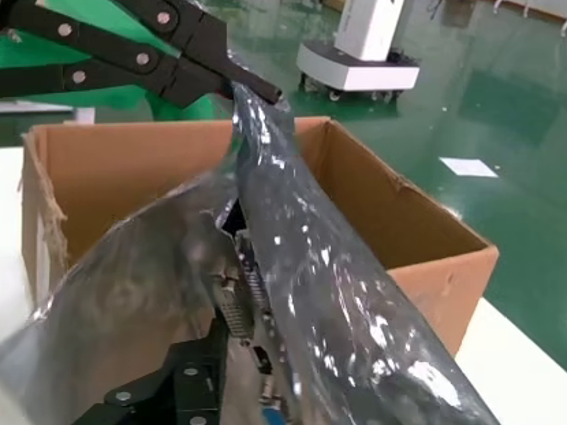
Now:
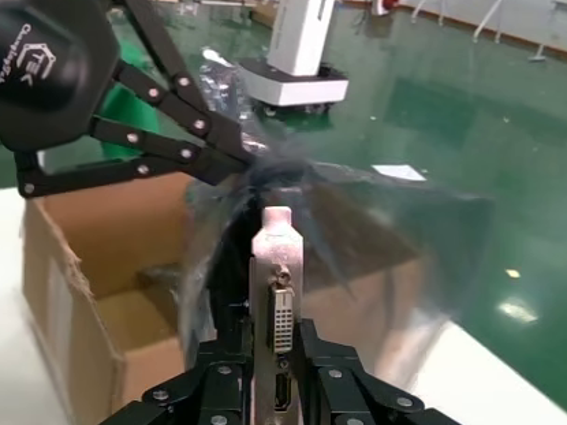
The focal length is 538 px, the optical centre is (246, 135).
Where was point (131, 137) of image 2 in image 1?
[64, 29]
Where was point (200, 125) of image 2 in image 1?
[164, 18]
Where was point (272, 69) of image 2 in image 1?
[339, 52]
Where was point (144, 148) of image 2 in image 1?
[86, 49]
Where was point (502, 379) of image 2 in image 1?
out of view
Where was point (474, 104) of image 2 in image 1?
[558, 101]
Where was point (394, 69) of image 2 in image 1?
[470, 60]
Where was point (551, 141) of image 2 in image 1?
out of view
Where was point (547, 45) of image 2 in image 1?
out of view
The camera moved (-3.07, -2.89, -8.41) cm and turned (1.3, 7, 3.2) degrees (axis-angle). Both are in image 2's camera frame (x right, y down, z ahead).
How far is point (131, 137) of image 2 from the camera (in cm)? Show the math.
Same point in image 1: (64, 29)
Lens distortion: small
Without the rotation = (64, 29) rotated by (-1.3, -7, -3.2) degrees = (-18, 49)
Disparity in x = -18 - 131 = -149 px
Pixels from centre = -18 - 246 = -264 px
Depth = (focal length × move right - pixels from centre × move ahead) / disparity = (538 × (-3.07) - (-264) × (-8.41)) / (-149) = (-1651.66 - 2220.24) / (-149) = -3871.9 / (-149) = 26.0 cm
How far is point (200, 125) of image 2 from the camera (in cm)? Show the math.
Same point in image 1: (164, 18)
Lens distortion: small
Without the rotation = (164, 18) rotated by (-1.3, -7, -3.2) degrees = (89, 34)
Disparity in x = 89 - 200 = -111 px
Pixels from centre = 89 - 246 = -157 px
Depth = (focal length × move right - pixels from centre × move ahead) / disparity = (538 × (-3.07) - (-157) × (-8.41)) / (-111) = (-1651.66 - 1320.37) / (-111) = -2972.03 / (-111) = 26.8 cm
